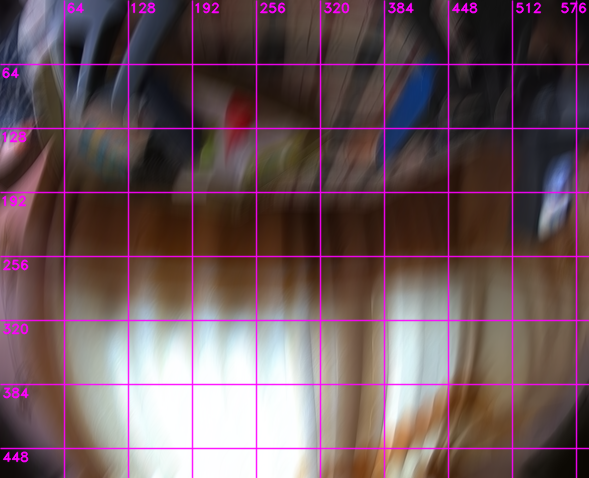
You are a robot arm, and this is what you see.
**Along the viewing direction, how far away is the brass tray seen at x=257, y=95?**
~16.1 centimeters

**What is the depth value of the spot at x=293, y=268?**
~54.8 centimeters

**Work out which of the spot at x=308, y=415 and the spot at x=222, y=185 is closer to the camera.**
the spot at x=222, y=185

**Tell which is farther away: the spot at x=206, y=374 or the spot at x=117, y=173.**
the spot at x=206, y=374

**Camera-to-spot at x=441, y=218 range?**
~97.1 centimeters

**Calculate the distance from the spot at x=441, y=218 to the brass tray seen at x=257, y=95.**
~113.2 centimeters

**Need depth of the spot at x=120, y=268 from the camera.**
~39.9 centimeters

